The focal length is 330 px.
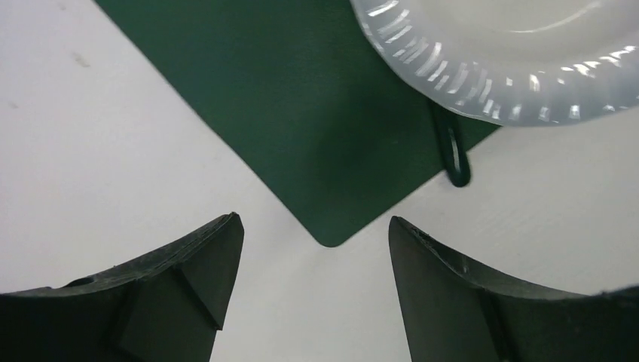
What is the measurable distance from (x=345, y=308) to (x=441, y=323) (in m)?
0.202

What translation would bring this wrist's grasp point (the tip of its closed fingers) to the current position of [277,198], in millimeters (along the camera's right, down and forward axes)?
(-31, -6, 100)

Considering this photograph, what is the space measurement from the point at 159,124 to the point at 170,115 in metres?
0.013

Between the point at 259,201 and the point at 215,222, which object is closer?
the point at 215,222

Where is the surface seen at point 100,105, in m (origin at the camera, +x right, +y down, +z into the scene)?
(-0.170, -0.060, 0.246)

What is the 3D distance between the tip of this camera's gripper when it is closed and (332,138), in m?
0.094

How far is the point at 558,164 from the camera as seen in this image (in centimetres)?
21.4

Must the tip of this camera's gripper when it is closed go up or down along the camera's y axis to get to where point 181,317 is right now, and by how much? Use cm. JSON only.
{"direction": "down", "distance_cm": 2.2}

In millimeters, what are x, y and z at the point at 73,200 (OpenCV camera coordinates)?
(-214, 13, 276)

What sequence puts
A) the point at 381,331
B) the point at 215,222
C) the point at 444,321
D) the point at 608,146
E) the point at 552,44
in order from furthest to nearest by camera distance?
1. the point at 381,331
2. the point at 608,146
3. the point at 552,44
4. the point at 215,222
5. the point at 444,321

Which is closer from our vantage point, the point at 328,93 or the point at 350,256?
the point at 328,93

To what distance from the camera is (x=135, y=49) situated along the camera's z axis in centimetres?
22.9

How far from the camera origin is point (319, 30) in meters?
0.209

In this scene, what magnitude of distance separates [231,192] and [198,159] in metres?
0.035

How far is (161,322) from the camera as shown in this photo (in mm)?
82

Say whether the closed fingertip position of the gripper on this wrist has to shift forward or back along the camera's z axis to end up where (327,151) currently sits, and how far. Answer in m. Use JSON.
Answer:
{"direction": "forward", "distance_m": 0.083}

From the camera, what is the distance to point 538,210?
0.226 metres

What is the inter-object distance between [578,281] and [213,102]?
11.67 inches

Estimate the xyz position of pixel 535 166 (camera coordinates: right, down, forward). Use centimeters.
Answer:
(14.1, -1.2, 21.7)

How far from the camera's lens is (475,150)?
21.9 cm

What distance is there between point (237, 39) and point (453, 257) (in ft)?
0.640

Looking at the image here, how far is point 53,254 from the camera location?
0.298 meters

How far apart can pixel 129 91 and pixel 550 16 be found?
278 millimetres

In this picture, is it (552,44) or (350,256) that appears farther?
(350,256)

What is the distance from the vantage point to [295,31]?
21.1 centimetres

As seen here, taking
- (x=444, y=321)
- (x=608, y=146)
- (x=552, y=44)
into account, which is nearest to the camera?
(x=444, y=321)

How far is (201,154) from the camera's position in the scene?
0.810 feet
